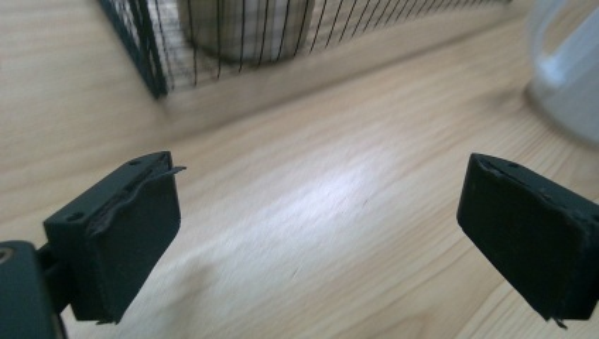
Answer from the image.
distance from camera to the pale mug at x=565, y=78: 19.5 centimeters
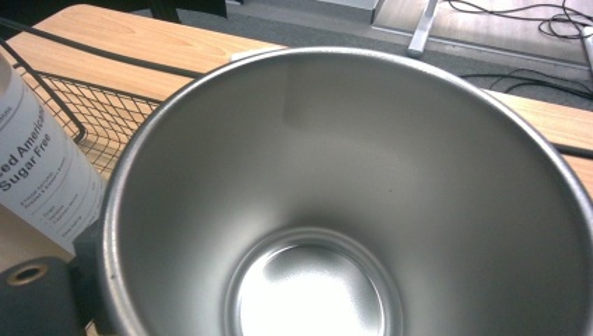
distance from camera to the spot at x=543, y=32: 161.7 centimeters
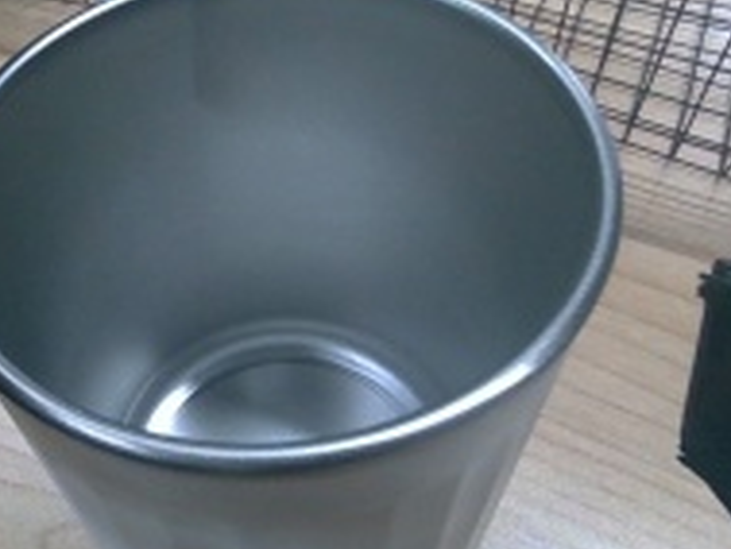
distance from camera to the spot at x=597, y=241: 10.0 centimeters
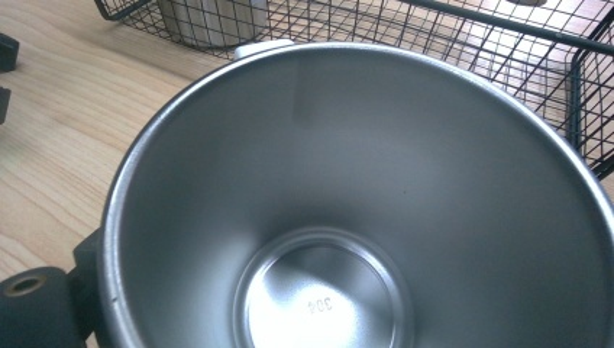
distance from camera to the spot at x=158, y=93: 22.2 centimeters
